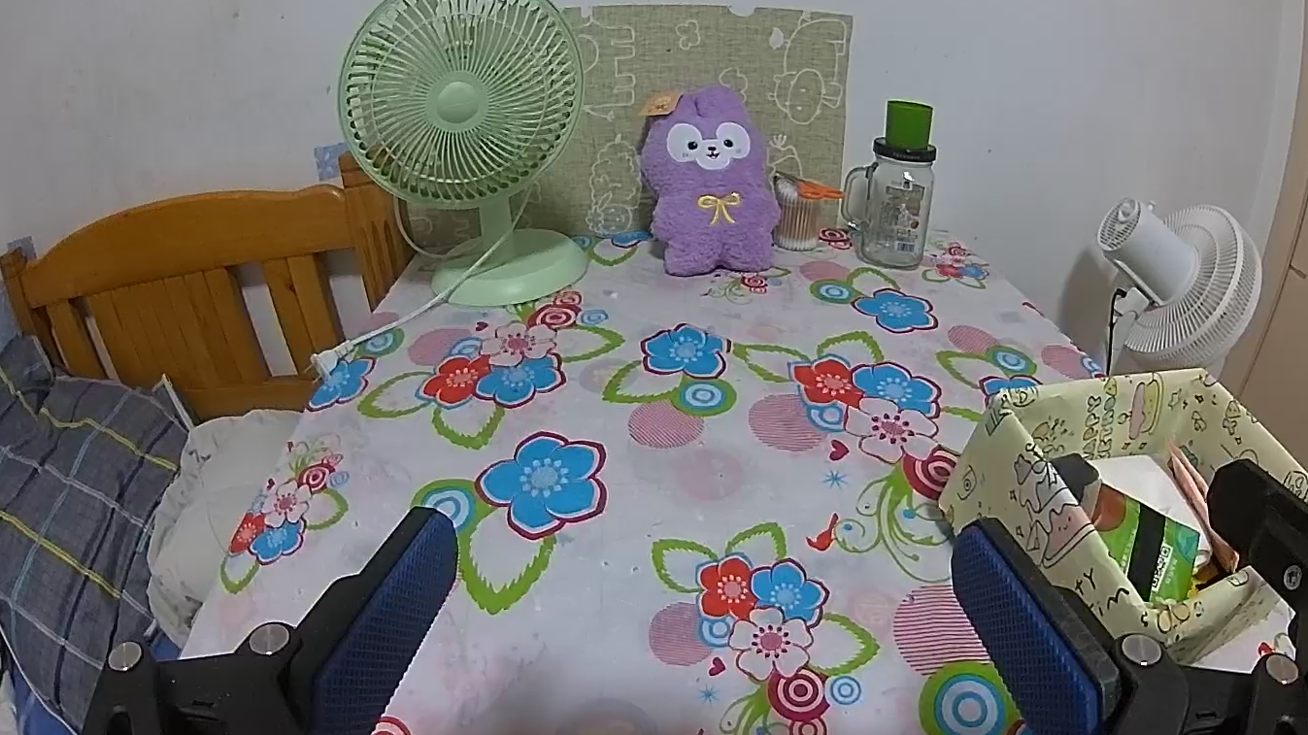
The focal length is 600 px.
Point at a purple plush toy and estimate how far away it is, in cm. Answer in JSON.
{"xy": [712, 194], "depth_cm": 60.7}
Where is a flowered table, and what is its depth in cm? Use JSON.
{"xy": [598, 403], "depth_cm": 43.6}
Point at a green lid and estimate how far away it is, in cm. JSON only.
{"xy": [910, 125], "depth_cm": 58.5}
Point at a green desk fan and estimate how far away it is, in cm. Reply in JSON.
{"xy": [467, 131], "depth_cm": 44.4}
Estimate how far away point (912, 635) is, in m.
0.267
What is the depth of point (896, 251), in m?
0.645
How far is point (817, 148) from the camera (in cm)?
72.2
